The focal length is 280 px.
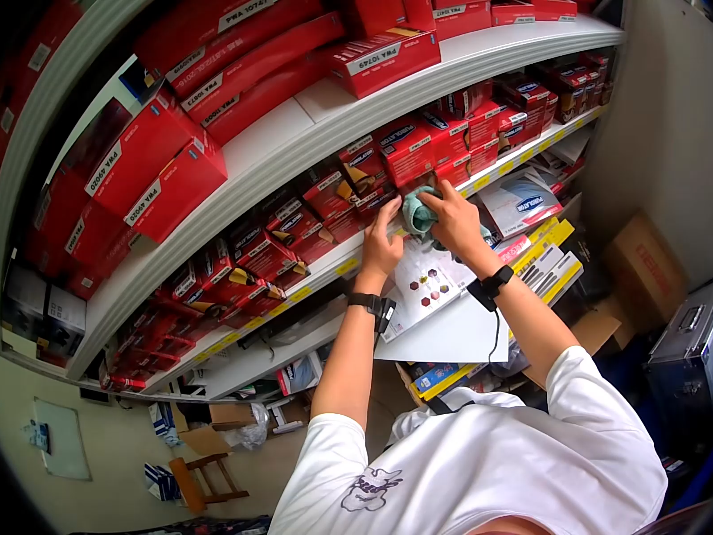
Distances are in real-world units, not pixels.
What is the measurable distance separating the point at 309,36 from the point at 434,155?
0.968ft

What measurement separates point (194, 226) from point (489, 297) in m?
0.475

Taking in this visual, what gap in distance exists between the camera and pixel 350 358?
0.424 meters

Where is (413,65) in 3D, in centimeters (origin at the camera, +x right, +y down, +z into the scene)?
(7.0, -25.9, 27.6)

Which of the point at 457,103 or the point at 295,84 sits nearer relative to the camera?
the point at 295,84

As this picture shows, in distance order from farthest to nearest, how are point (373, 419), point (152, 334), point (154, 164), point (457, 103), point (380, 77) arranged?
1. point (373, 419)
2. point (152, 334)
3. point (457, 103)
4. point (380, 77)
5. point (154, 164)

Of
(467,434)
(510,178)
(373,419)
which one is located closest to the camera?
(467,434)

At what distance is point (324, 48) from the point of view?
1.000ft

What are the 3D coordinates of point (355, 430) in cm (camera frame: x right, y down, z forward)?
(-0.4, 22.5, 33.2)

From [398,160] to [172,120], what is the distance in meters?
0.340

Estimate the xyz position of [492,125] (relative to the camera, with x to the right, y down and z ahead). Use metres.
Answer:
(0.259, -0.273, 0.430)

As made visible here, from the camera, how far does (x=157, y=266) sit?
0.327 meters

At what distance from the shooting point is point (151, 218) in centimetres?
28.5

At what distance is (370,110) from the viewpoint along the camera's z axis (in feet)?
1.009

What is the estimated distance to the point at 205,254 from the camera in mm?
444

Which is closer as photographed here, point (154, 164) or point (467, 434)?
point (154, 164)

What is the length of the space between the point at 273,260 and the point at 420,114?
37.7 cm

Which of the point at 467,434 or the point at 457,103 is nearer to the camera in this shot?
the point at 467,434

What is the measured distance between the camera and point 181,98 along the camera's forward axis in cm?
25.5

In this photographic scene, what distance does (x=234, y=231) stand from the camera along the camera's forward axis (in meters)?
0.465

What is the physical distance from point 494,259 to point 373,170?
0.882ft

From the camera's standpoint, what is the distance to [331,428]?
321 mm

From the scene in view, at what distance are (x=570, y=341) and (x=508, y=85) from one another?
0.528 m
